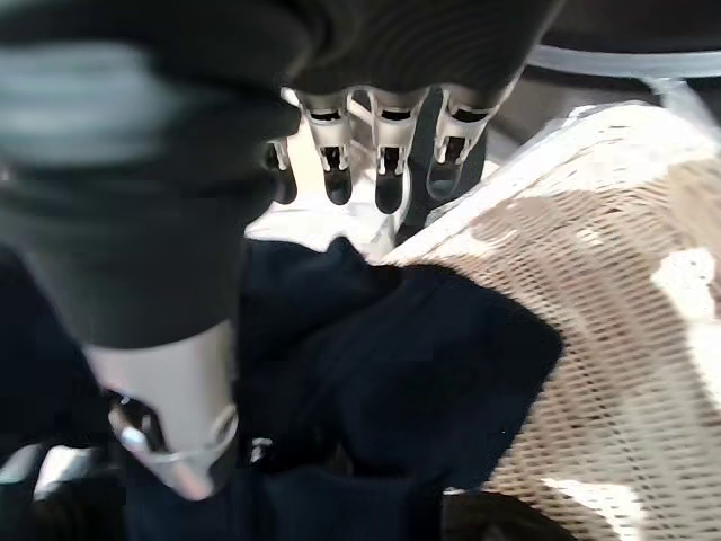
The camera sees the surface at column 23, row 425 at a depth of 144 millimeters.
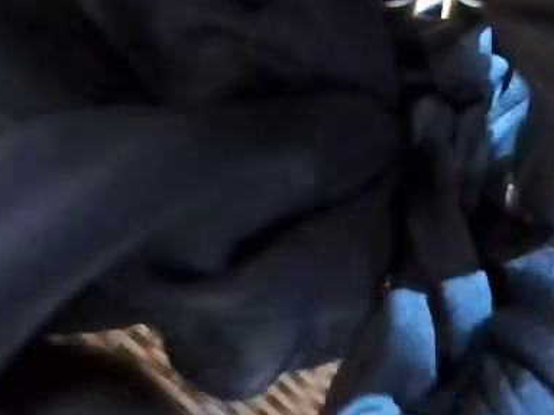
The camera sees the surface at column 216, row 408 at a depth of 162 millimeters.
